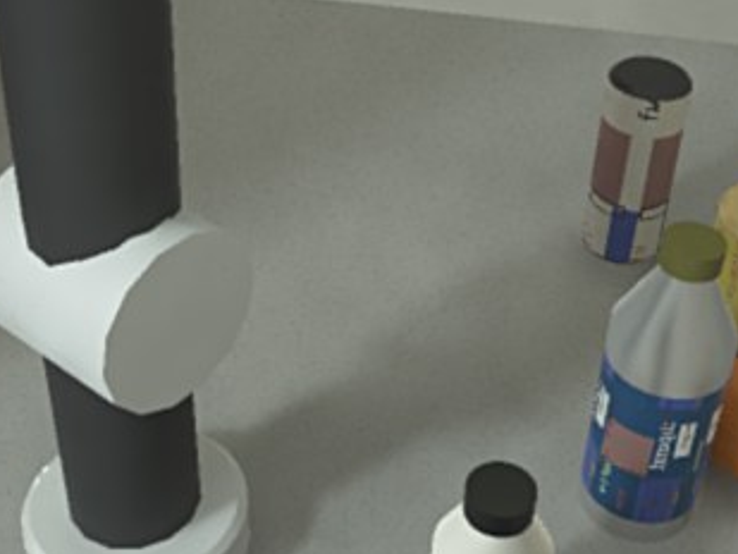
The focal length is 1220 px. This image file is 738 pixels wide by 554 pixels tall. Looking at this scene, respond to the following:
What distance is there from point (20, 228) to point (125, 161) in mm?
66

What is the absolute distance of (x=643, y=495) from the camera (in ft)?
2.012

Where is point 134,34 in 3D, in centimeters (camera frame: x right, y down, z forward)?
(-8.1, -8.4, 42.7)

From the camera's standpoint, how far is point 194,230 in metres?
0.483

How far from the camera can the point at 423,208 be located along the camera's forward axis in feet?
2.830

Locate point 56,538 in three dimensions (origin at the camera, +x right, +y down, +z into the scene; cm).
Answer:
(-14.6, 12.2, 58.6)

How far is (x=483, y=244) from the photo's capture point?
2.729ft

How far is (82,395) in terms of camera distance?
522mm

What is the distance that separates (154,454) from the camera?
21.63 inches

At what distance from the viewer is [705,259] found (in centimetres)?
54.0

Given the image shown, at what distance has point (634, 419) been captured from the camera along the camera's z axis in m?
0.587

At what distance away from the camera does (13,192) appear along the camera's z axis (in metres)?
0.504

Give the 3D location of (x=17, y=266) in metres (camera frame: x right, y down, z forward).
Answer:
(-0.138, -0.004, 0.491)
